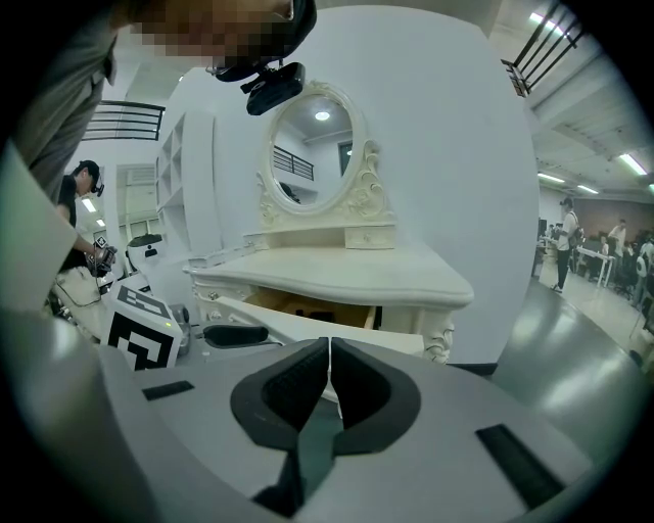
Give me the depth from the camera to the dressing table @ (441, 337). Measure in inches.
9 inches.
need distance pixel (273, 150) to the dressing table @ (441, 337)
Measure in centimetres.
102 centimetres.
